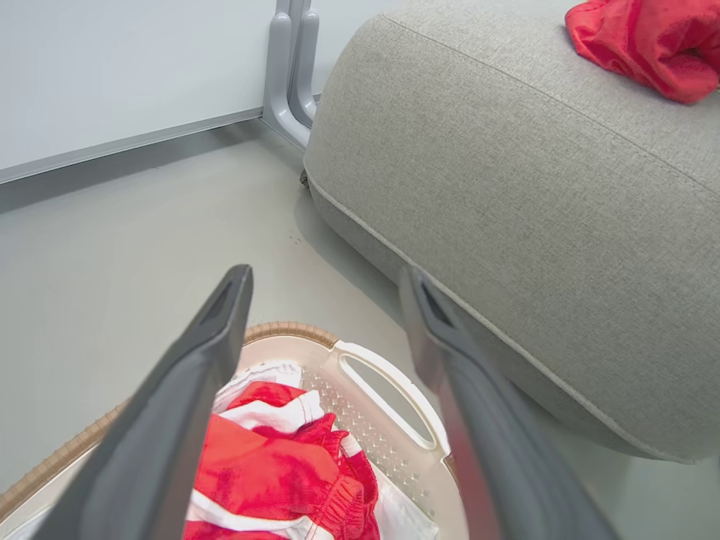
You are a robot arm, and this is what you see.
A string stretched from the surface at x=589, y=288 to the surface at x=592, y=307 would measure 2 centimetres.
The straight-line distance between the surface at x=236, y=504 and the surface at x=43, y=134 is 49 centimetres.
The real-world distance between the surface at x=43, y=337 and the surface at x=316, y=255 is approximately 36 centimetres.
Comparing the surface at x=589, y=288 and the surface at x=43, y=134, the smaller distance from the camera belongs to the surface at x=589, y=288.
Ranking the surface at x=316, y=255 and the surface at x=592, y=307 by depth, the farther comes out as the surface at x=316, y=255.
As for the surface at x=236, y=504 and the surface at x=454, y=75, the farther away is the surface at x=454, y=75.
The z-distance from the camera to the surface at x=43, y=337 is 36 centimetres.
